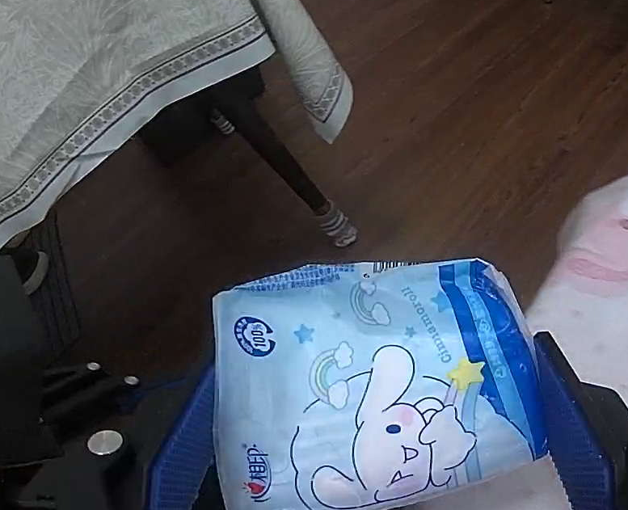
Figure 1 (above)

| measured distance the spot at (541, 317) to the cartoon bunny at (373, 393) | 0.089 m |
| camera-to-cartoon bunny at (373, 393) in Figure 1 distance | 0.108 m |
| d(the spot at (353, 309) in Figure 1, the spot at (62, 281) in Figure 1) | 1.237 m |
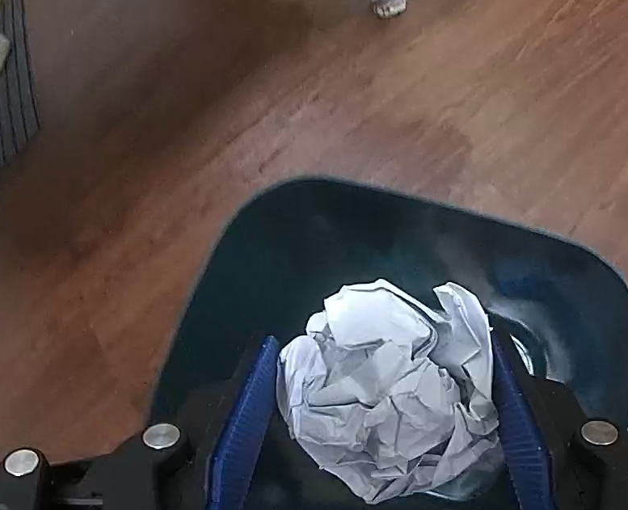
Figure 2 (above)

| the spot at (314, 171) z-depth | 0.579 m |
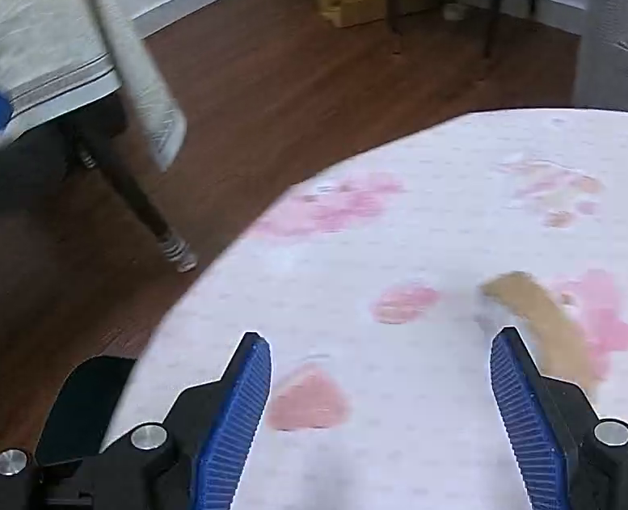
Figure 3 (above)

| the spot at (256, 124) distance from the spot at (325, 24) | 0.618 m |
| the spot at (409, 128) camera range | 1.142 m |
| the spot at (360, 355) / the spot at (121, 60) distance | 0.542 m |
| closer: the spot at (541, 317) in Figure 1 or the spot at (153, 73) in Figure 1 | the spot at (541, 317) in Figure 1 |
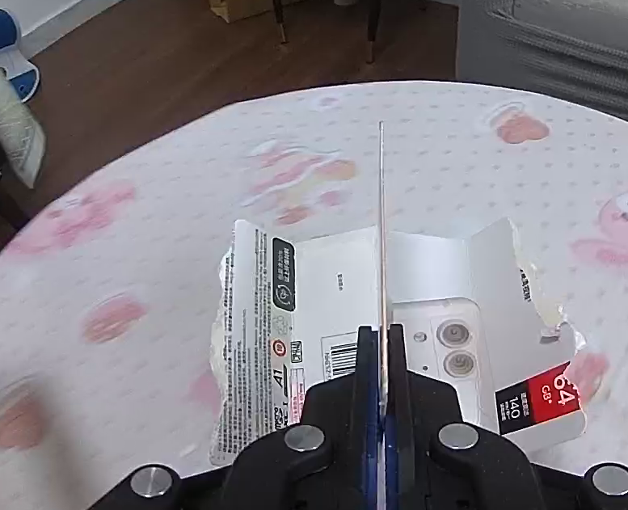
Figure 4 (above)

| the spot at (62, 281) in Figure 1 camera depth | 1.162 m |
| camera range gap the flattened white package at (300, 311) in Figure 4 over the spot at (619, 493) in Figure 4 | 0.086 m |
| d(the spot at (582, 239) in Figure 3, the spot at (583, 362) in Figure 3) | 0.095 m |
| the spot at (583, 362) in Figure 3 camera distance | 0.150 m |
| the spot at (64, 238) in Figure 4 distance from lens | 0.233 m |
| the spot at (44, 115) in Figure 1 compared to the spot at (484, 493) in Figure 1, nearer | the spot at (484, 493) in Figure 1 |
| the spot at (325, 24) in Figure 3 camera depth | 1.613 m |
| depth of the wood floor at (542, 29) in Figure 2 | 0.533 m |
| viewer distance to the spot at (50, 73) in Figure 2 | 0.809 m |
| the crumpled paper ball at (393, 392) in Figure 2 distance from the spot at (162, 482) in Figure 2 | 0.055 m |
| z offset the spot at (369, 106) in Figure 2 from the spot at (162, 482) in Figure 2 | 0.508 m |
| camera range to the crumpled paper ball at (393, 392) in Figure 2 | 0.106 m |
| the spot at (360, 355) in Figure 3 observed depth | 0.205 m |
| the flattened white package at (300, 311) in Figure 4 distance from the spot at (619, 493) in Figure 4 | 0.101 m |
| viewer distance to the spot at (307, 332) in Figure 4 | 0.141 m |
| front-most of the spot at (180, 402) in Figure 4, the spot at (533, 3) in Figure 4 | the spot at (180, 402) in Figure 4 |
